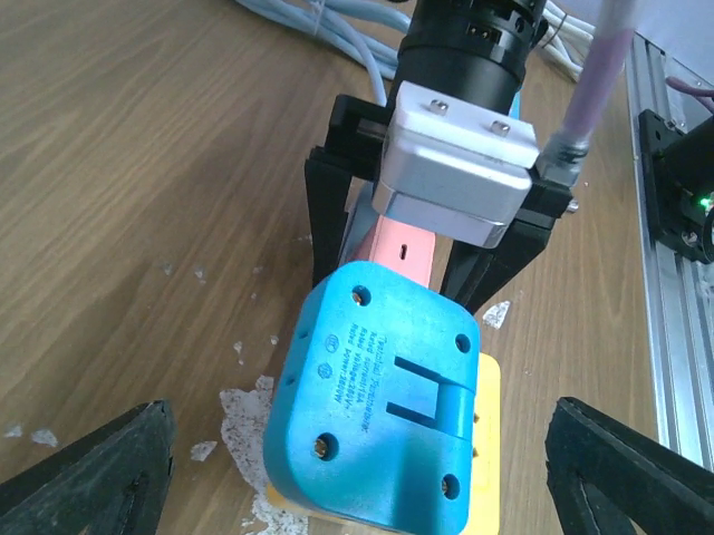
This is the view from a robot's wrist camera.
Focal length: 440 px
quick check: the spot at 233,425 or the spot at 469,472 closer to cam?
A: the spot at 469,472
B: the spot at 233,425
A
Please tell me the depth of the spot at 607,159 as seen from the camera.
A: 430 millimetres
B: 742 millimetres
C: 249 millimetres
A
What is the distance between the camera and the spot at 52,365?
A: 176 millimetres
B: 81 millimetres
A
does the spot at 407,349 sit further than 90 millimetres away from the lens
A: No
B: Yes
B
